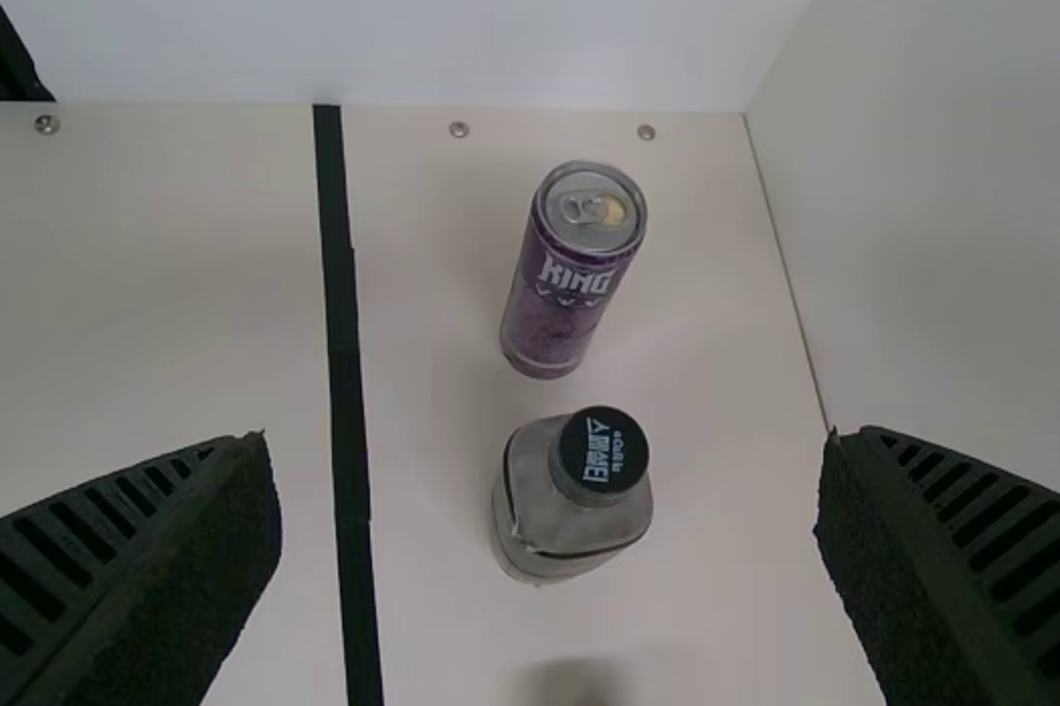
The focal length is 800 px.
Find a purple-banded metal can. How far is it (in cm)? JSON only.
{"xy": [585, 235], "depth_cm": 37.7}
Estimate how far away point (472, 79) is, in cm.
54.9
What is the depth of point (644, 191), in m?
0.581
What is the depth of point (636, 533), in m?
0.360
